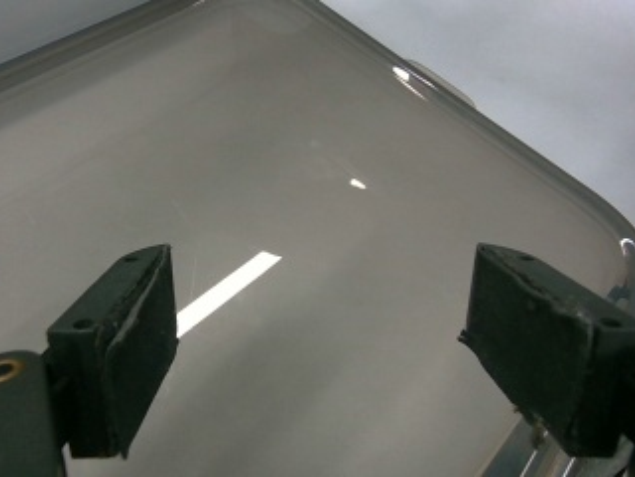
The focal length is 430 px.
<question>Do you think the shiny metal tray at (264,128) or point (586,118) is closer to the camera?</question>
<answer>the shiny metal tray at (264,128)</answer>
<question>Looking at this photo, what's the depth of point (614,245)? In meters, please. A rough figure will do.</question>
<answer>about 0.18 meters</answer>
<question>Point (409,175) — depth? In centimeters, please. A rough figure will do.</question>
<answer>about 18 centimeters</answer>
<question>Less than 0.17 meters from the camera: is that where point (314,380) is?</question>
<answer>yes</answer>
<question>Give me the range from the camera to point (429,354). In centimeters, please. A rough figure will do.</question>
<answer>about 14 centimeters</answer>
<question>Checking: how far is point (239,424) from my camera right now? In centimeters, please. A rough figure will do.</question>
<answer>about 12 centimeters</answer>
